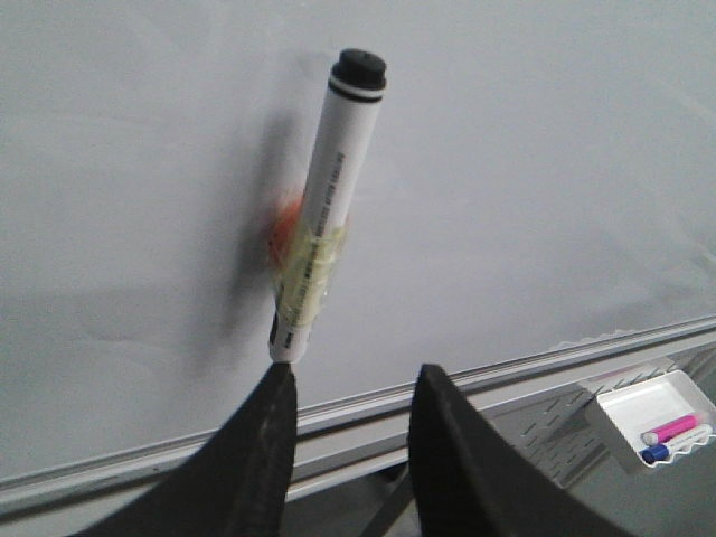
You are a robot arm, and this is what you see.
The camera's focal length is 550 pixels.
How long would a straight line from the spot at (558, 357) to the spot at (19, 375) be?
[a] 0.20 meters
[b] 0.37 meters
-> b
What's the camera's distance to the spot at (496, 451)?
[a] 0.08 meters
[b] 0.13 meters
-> a
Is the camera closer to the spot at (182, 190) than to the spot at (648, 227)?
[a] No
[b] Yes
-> b
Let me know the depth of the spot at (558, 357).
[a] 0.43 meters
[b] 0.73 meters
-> a
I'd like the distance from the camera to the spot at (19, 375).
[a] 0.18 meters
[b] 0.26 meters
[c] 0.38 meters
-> a
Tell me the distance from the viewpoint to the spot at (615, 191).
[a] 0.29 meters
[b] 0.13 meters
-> a
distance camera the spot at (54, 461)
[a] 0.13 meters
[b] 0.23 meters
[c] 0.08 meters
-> b
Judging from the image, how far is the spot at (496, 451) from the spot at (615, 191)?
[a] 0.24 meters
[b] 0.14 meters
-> a
